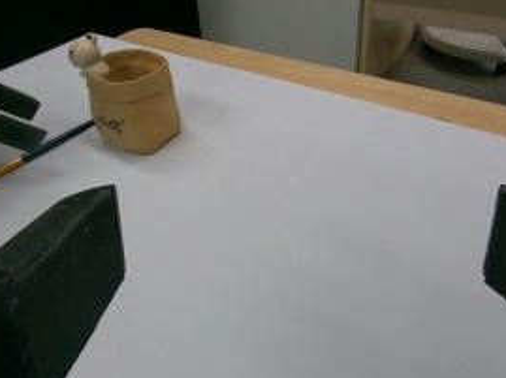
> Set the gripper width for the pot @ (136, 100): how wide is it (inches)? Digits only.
3.1
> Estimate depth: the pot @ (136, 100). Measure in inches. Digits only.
13.9
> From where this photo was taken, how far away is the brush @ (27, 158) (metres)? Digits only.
0.393
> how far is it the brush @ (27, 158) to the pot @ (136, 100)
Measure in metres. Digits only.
0.134
